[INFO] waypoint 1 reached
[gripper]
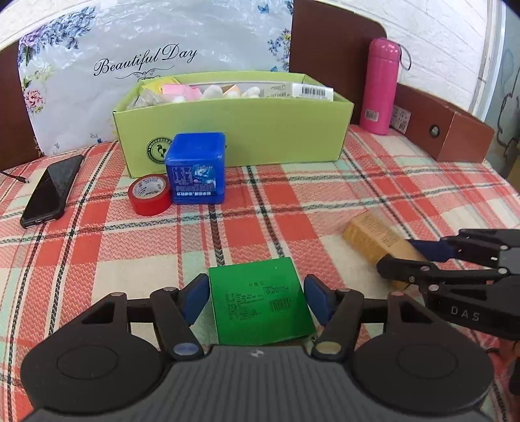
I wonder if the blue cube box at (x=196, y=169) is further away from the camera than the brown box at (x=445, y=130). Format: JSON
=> {"result": false}
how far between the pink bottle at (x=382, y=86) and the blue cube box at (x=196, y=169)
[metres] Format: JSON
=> {"result_m": 0.385}
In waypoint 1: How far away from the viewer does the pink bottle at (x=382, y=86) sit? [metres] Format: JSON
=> {"result_m": 0.359}
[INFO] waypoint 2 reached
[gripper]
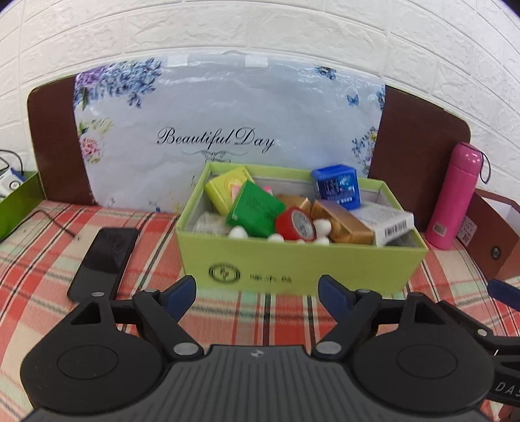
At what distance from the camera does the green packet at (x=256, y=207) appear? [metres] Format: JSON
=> {"result_m": 0.264}
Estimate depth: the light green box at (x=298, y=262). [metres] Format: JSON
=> {"result_m": 0.237}
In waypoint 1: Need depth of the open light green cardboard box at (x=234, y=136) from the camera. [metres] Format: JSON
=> {"result_m": 0.258}
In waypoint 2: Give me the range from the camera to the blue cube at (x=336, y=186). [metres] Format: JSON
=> {"result_m": 0.300}
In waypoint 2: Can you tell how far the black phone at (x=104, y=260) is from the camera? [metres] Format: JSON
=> {"result_m": 0.283}
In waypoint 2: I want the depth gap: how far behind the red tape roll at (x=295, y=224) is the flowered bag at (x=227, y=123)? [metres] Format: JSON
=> {"result_m": 0.066}
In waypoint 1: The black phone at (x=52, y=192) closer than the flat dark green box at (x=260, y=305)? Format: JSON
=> {"result": false}
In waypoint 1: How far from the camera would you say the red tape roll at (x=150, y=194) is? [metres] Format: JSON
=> {"result_m": 0.222}
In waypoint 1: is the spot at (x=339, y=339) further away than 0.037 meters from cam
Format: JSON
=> {"result": true}
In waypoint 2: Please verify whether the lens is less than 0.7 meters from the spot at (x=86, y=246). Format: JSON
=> {"result": true}
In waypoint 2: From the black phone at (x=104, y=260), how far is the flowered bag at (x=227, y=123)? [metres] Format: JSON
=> {"result_m": 0.257}
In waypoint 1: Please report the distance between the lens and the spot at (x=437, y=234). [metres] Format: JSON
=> {"result_m": 0.238}
